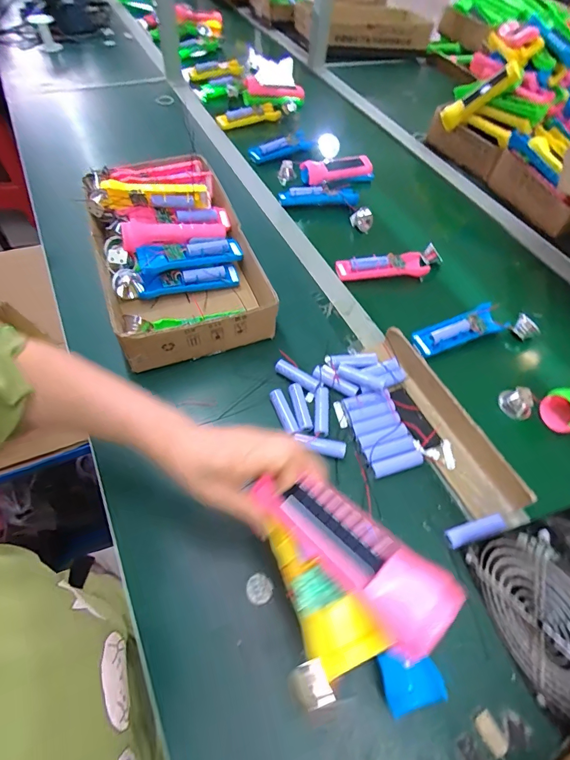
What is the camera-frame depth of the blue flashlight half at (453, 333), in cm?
59.1
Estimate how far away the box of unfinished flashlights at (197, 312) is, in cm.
60.7
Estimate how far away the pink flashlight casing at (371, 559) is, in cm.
27.1
